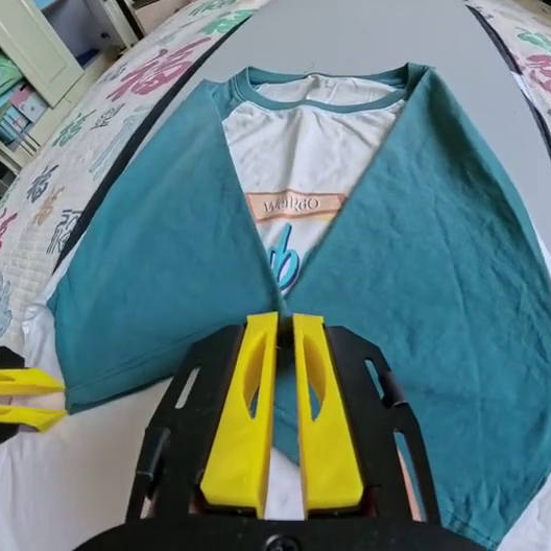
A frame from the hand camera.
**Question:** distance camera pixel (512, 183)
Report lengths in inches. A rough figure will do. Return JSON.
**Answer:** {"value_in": 9}

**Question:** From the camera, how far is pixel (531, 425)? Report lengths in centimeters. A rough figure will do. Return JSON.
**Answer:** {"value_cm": 16}

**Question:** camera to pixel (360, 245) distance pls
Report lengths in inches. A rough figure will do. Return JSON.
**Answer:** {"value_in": 10}

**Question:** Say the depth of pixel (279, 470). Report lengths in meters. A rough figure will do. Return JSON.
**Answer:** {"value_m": 0.20}

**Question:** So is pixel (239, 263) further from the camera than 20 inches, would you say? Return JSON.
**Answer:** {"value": false}

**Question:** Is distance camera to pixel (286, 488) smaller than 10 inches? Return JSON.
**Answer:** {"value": true}

